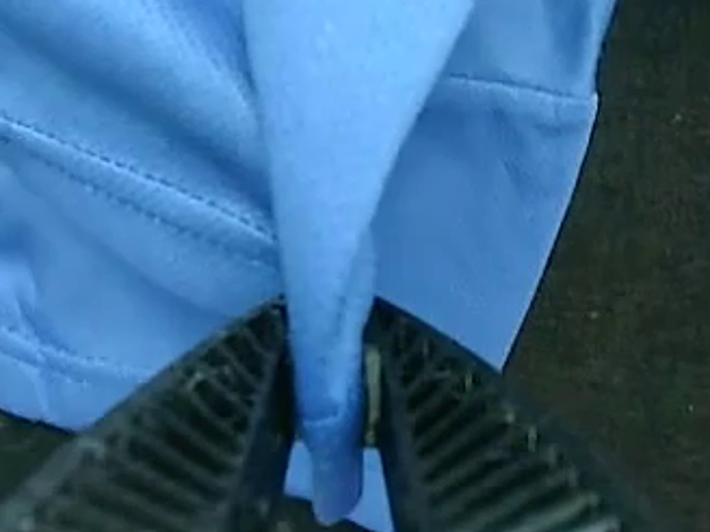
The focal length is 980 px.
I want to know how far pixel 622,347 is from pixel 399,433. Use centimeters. 12.3 centimeters
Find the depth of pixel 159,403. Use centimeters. 10.7 centimeters
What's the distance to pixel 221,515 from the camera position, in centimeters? 9.5 centimeters
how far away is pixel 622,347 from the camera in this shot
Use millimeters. 219 millimeters
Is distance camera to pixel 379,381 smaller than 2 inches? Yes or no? no
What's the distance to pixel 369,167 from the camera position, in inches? 4.7 inches
